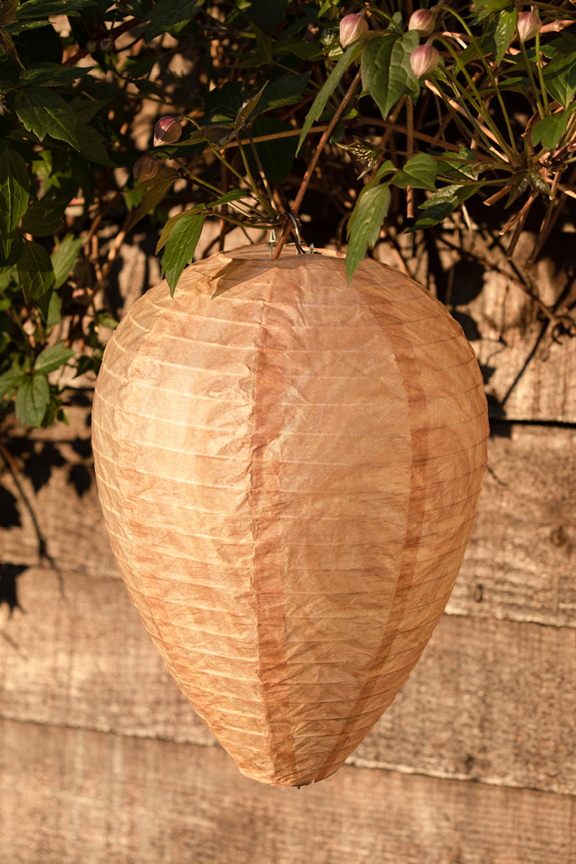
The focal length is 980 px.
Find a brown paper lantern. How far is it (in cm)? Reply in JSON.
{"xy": [287, 493], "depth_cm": 49.6}
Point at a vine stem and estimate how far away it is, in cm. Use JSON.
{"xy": [313, 164], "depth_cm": 54.8}
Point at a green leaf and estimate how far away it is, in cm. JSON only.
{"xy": [329, 89], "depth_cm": 47.4}
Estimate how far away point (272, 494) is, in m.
0.50
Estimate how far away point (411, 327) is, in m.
0.53
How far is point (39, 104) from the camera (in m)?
0.53
